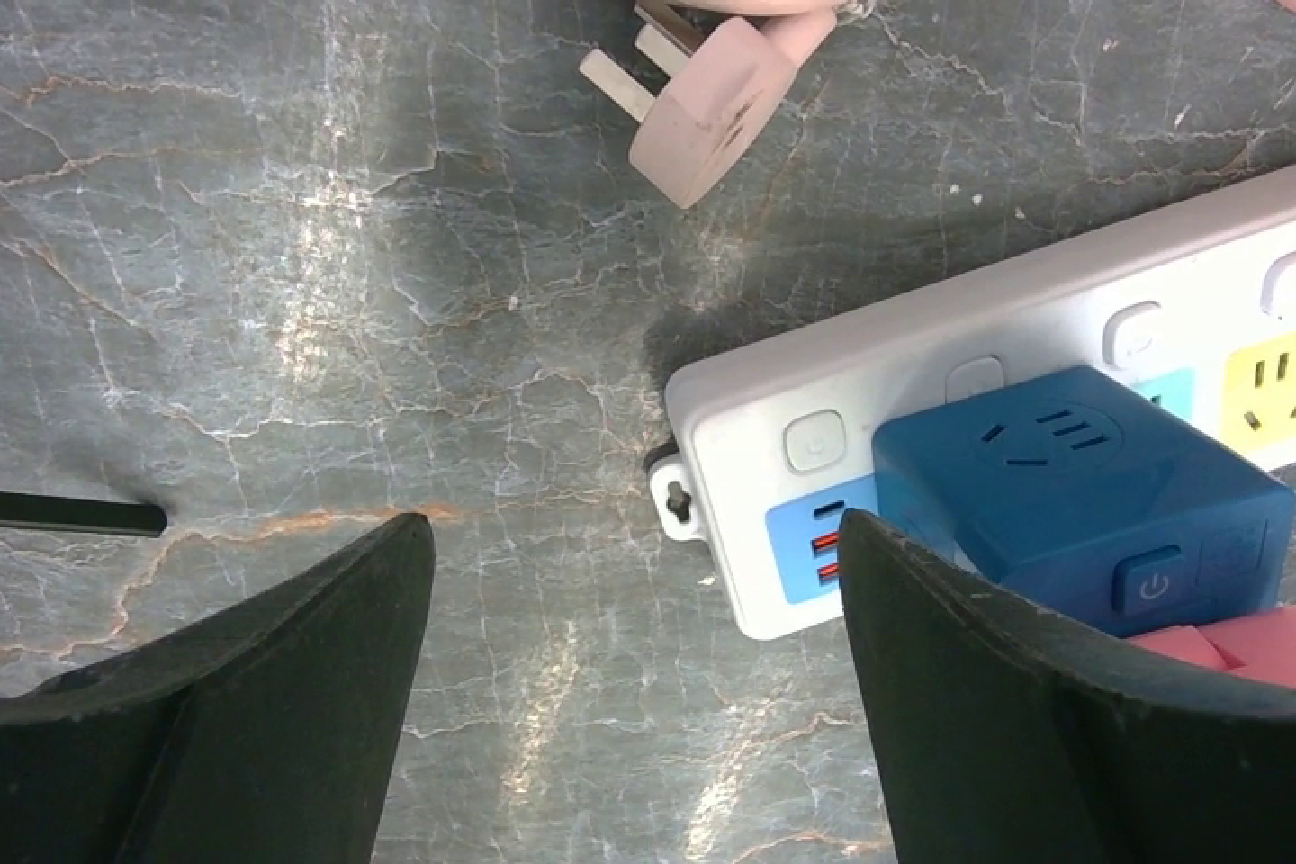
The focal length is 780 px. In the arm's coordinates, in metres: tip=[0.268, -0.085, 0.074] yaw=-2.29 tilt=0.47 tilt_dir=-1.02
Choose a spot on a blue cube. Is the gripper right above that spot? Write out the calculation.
Blue cube: at (1109, 513)
Spot straight below the gripper: (596, 399)
Gap right in the image ≈ 0.087 m
Gap up in the image ≈ 0.005 m (measured parallel to the ground, though from here the point appears below the landing spot)
Image right, in the arm's axes = (cos(yaw), sin(yaw)) = (cos(-2.29), sin(-2.29)) = (-0.659, -0.752)
Image up, in the arm's axes = (-sin(yaw), cos(yaw)) = (0.752, -0.659)
Move = gap right · image right + gap up · image up = 0.087 · (-0.659, -0.752) + 0.005 · (0.752, -0.659) = (-0.054, -0.069) m
Goal = tip + move = (0.268, -0.085) + (-0.054, -0.069) = (0.214, -0.154) m
Distance to move = √((-0.054)² + (-0.069)²) = 0.088 m
Lined up (within 0.02 m)? 0.088 ≥ 0.02, so no
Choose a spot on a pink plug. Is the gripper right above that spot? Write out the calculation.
Pink plug: at (706, 116)
Spot straight below the gripper: (596, 399)
Gap right in the image ≈ 0.019 m
Gap up in the image ≈ 0.072 m
Image right, in the arm's axes = (cos(yaw), sin(yaw)) = (cos(-2.29), sin(-2.29)) = (-0.659, -0.752)
Image up, in the arm's axes = (-sin(yaw), cos(yaw)) = (0.752, -0.659)
Move = gap right · image right + gap up · image up = 0.019 · (-0.659, -0.752) + 0.072 · (0.752, -0.659) = (0.042, -0.062) m
Goal = tip + move = (0.268, -0.085) + (0.042, -0.062) = (0.310, -0.147) m
Distance to move = √(0.042² + (-0.062)²) = 0.075 m
Lined up (within 0.02 m)? 0.075 ≥ 0.02, so no
